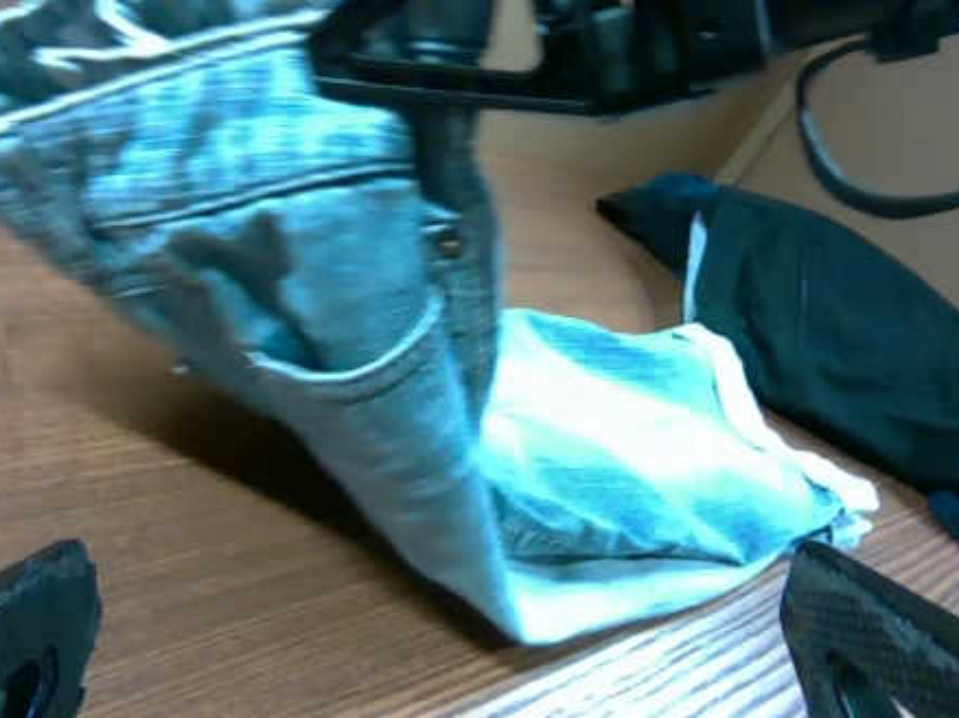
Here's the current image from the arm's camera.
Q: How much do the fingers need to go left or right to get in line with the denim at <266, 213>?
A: About 50 mm left, I think.
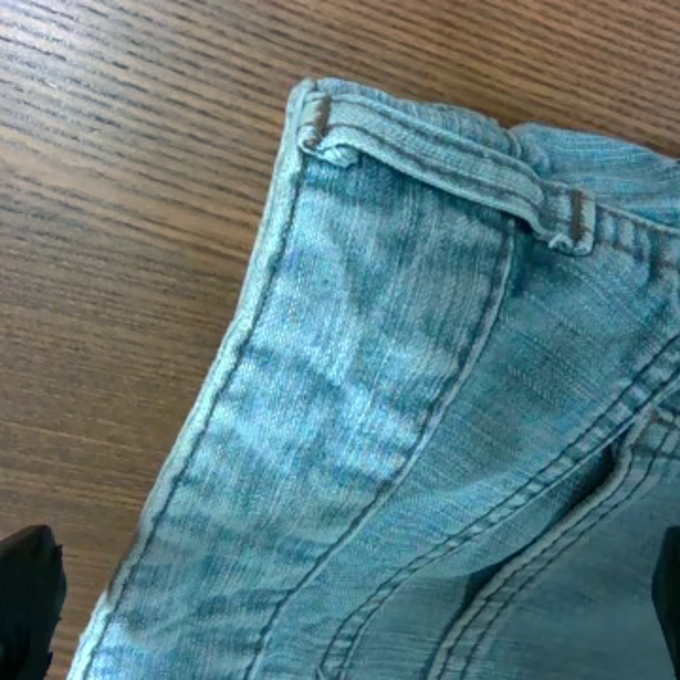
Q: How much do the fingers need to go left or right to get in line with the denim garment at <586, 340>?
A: About 47 mm right, I think.
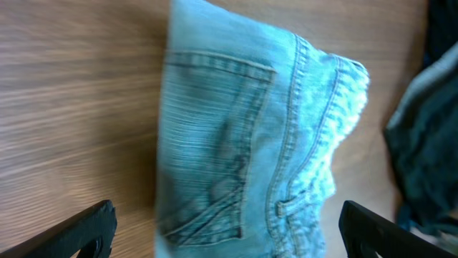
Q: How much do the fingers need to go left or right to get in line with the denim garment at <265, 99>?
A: About 24 mm right, I think.
